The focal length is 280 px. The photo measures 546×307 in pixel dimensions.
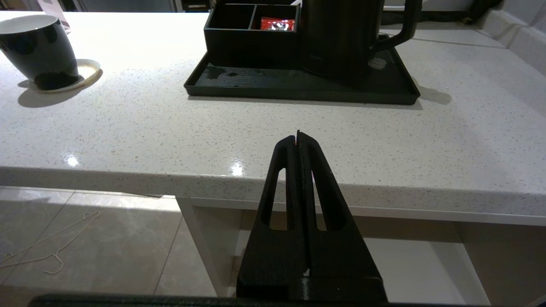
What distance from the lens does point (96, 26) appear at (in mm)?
611

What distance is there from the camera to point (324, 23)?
409 mm

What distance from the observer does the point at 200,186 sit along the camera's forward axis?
0.308 m

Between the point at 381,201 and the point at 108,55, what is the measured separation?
20.71 inches

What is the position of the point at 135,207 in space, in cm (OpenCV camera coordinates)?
(-67.2, 25.3, 132.0)

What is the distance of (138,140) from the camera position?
34.0 centimetres

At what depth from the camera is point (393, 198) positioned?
0.990ft

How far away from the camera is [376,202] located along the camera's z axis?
0.307m

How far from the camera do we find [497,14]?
0.592 meters

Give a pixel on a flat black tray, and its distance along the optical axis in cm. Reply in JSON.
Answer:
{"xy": [298, 87], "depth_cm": 42.5}

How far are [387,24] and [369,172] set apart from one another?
0.490 m

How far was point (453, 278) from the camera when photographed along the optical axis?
0.609m

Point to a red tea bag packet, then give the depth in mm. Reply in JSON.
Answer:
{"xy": [277, 24], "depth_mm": 502}

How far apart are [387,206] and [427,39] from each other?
0.449 m

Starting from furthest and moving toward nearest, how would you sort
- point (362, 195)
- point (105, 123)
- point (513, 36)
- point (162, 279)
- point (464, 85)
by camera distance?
1. point (162, 279)
2. point (513, 36)
3. point (464, 85)
4. point (105, 123)
5. point (362, 195)

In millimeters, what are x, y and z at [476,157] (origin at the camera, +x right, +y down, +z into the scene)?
(238, 4, 322)

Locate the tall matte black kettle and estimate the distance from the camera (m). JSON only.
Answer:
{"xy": [337, 34], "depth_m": 0.414}

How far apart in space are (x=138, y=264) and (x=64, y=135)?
3.177 ft

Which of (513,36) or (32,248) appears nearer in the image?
(513,36)

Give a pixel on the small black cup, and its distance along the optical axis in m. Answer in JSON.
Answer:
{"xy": [36, 49], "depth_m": 0.405}

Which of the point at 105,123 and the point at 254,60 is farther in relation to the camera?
the point at 254,60
